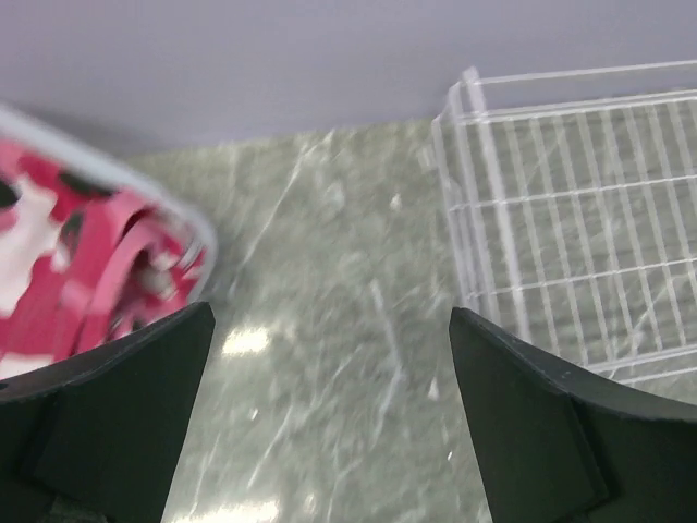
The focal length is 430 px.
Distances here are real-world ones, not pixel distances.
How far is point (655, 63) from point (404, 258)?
34.6 centimetres

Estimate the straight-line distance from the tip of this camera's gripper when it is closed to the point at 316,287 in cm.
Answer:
27.9

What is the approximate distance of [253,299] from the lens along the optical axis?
1.377ft

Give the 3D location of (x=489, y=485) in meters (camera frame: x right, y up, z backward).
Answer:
(0.037, -0.057, -0.110)

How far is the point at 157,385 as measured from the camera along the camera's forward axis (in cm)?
10.8

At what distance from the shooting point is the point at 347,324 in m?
0.425

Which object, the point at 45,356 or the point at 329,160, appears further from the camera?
the point at 329,160

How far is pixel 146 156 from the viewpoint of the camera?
43.3cm

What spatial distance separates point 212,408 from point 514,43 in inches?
17.05

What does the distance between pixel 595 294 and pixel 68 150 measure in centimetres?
51.1

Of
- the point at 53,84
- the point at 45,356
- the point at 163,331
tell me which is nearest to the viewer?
the point at 163,331

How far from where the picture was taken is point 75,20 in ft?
0.908

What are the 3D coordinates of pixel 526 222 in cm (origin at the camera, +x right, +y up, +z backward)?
(19.5, 4.5, -46.0)

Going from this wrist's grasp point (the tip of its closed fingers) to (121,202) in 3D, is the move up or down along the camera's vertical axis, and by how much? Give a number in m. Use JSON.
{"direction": "up", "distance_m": 0.058}

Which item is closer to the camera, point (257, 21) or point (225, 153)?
point (257, 21)

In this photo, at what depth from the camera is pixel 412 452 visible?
41.1 centimetres

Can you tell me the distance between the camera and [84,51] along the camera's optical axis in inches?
12.00

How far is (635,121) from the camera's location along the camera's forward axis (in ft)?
1.619

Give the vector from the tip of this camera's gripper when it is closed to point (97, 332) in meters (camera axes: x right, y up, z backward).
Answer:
(-0.144, -0.023, -0.104)

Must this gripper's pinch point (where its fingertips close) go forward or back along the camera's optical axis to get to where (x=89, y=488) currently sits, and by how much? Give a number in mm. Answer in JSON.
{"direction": "back", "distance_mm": 68}

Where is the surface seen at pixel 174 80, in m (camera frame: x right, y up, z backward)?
(-0.143, 0.152, -0.350)

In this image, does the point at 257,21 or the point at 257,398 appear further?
the point at 257,398

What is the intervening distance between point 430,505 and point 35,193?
1.441ft

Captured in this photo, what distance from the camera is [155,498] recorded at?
0.108 m

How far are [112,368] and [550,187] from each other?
482mm

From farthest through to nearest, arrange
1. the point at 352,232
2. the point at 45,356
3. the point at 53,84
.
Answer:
1. the point at 352,232
2. the point at 53,84
3. the point at 45,356

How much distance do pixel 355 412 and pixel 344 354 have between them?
0.184ft
